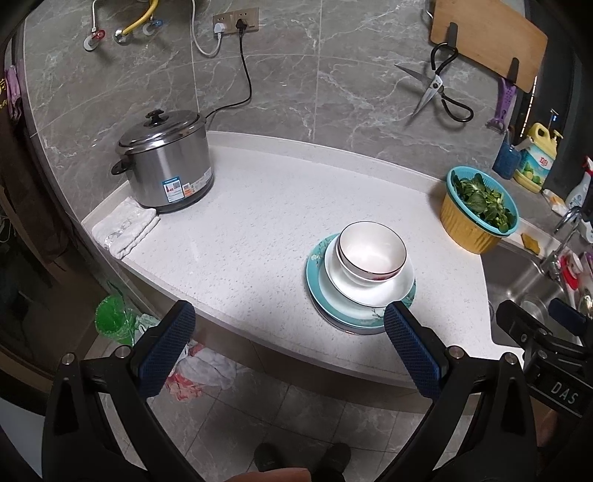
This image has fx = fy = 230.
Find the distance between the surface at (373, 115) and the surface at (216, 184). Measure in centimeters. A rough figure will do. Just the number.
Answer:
51
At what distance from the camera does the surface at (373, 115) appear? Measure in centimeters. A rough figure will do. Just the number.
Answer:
57
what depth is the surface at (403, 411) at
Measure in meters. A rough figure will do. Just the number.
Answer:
0.86
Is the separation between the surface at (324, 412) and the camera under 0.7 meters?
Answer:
nope
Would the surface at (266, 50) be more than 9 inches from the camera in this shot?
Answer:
yep
